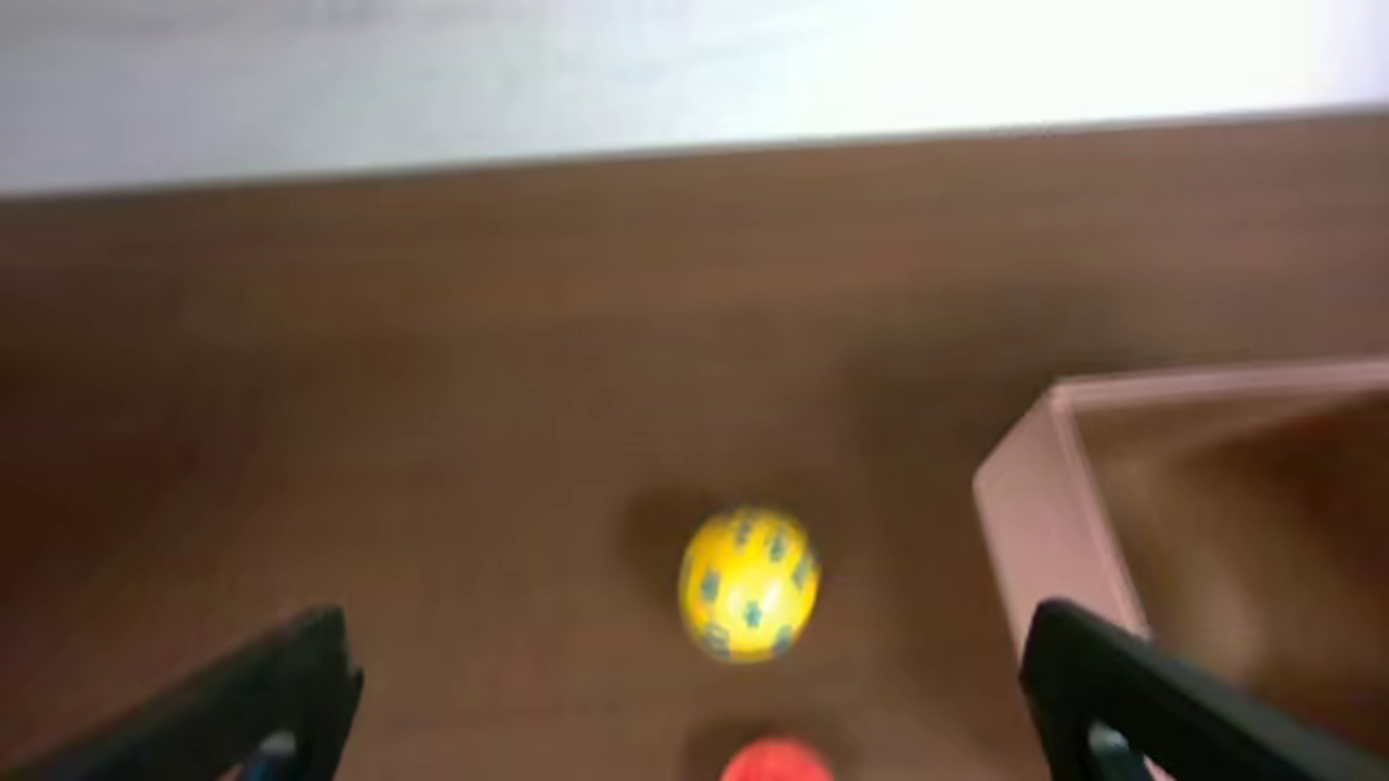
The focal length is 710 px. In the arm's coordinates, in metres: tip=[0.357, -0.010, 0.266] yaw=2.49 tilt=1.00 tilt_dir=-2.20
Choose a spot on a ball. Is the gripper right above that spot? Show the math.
Ball: at (749, 571)
Spot straight below the gripper: (713, 768)
Gap right in the picture ≈ 0.017 m
Gap up in the picture ≈ 0.076 m
Picture right, in the arm's axes = (cos(yaw), sin(yaw)) = (cos(2.49), sin(2.49)) = (-0.795, 0.606)
Picture up, in the arm's axes = (-sin(yaw), cos(yaw)) = (-0.606, -0.795)
Move = gap right × picture right + gap up × picture up = 0.017 × (-0.795, 0.606) + 0.076 × (-0.606, -0.795) = (-0.060, -0.050) m
Target = tip + move = (0.357, -0.010) + (-0.060, -0.050) = (0.297, -0.060) m
Length of the move = √((-0.060)² + (-0.050)²) = 0.078 m
Lined up (within 0.02 m)? 0.078 ≥ 0.02, so no
